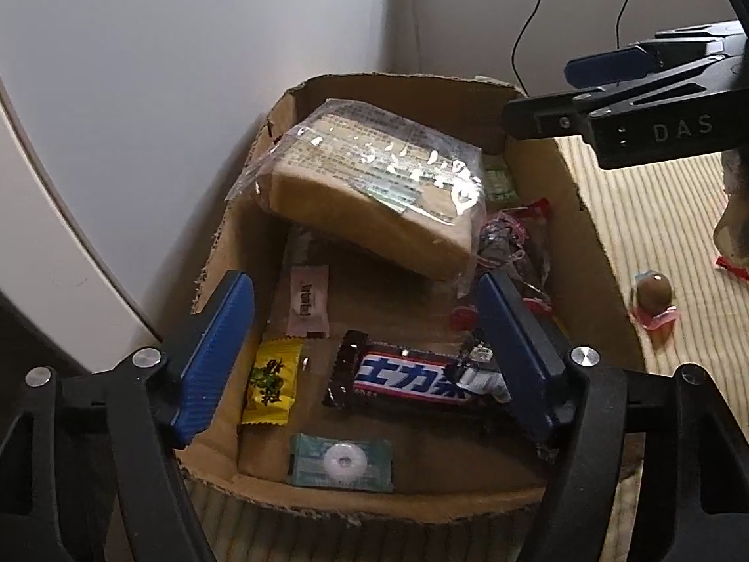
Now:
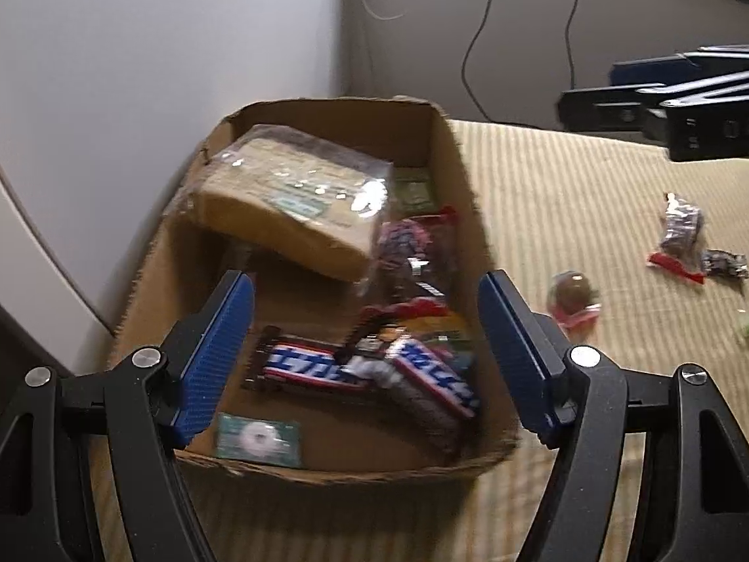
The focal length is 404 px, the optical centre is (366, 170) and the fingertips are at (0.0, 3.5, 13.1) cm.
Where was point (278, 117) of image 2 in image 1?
[349, 92]
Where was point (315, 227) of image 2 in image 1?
[413, 218]
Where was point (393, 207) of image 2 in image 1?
[486, 197]
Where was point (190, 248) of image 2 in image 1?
[256, 240]
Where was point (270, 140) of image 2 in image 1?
[347, 117]
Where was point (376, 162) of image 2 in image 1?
[466, 147]
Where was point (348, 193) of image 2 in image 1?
[445, 180]
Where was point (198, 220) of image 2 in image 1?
[269, 206]
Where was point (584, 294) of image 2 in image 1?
[664, 295]
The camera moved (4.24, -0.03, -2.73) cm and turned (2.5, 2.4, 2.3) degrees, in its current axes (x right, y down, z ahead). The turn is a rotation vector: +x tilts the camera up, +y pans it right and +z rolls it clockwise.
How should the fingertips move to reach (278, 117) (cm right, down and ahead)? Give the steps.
Match in image 1: (349, 92)
Lens distortion: small
With the camera's turn undone = (349, 92) rotated by (-2.5, -2.4, -2.3) degrees = (329, 111)
Parallax in x = 329 − 278 = 51 px
Pixels from centre = 329 − 366 = -37 px
Depth = (focal length × move right − pixels from centre × move ahead) / parallax = (404 × 4.24 − (-37) × (-2.73)) / 51 = (1712.96 − 101.01) / 51 = 1611.95 / 51 = 31.6 cm
Right of the camera ≈ -7.1 cm
Down from the camera ≈ -4.2 cm
Offset = (right, down, depth) − fingertips = (-7.1, -4.2, 31.6) − (0.0, 3.5, 13.1) = (-7.1, -7.7, 18.5) cm
Between the fingers? no
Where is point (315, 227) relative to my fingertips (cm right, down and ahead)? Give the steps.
Match in image 1: (413, 218)
Lens distortion: small
With the camera's turn undone = (413, 218) rotated by (-2.5, -2.4, -2.3) degrees = (398, 234)
Parallax in x = 398 − 315 = 83 px
Pixels from centre = 398 − 366 = 32 px
Depth = (focal length × move right − pixels from centre × move ahead) / parallax = (404 × 4.24 − 32 × (-2.73)) / 83 = (1712.96 − (-87.36)) / 83 = 1800.32 / 83 = 21.7 cm
Right of the camera = (x − centre x) × depth / focal length = (315 − 366) × 21.7 / 404 = -2.7 cm
Down from the camera = (y − centre y) × depth / focal length = (227 − 170) × 21.7 / 404 = 3.1 cm
Offset = (right, down, depth) − fingertips = (-2.7, 3.1, 21.7) − (0.0, 3.5, 13.1) = (-2.7, -0.4, 8.6) cm
Between the fingers? no
